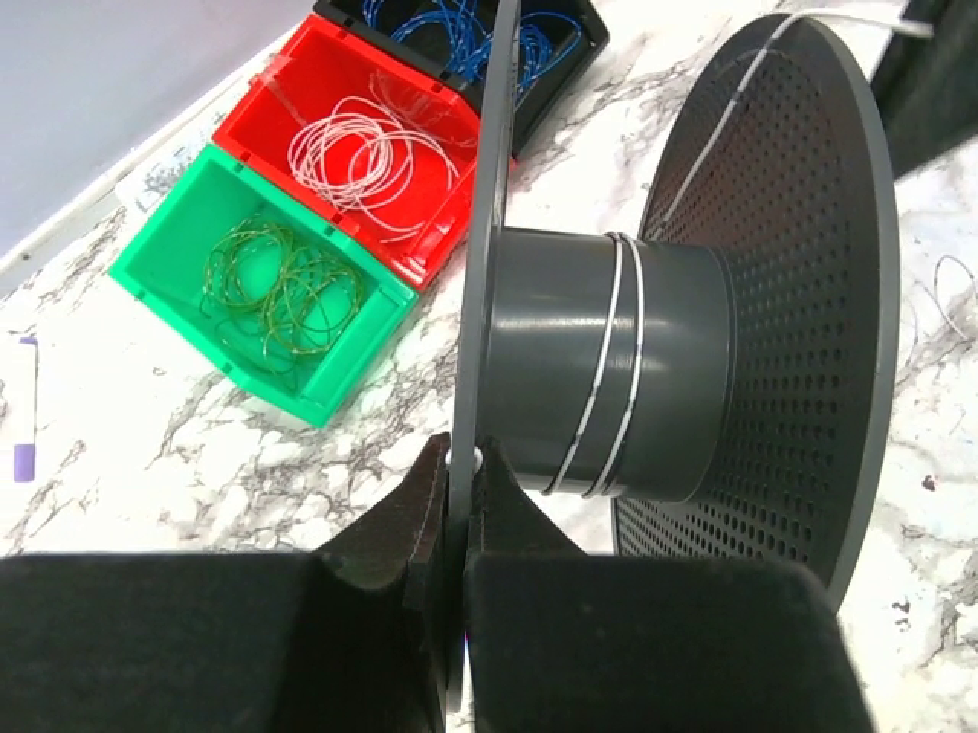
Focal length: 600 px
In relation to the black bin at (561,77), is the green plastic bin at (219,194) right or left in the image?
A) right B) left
B) left
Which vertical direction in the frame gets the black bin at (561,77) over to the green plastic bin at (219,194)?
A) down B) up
A) down
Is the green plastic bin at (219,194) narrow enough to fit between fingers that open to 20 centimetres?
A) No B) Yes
B) Yes
